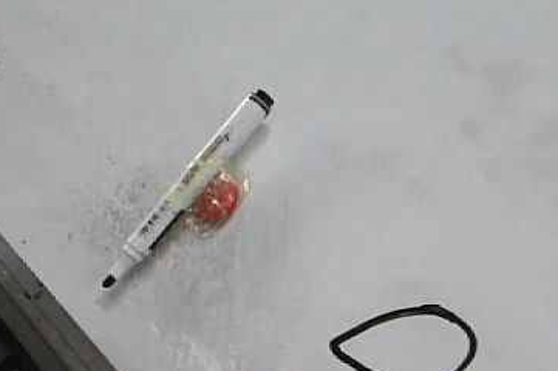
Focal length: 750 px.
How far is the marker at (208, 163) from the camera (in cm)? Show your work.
Real span ≈ 14.2 cm
Edge pixels: (103, 287), (266, 95)
Span in the image = √((266 - 103)² + (287 - 95)²) = 252 px
Depth = focal length · real span / span in the image = 750 · 14.2 / 252 = 42.3 cm
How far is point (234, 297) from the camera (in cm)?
39.7
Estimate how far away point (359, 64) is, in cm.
43.4
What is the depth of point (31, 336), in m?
0.435
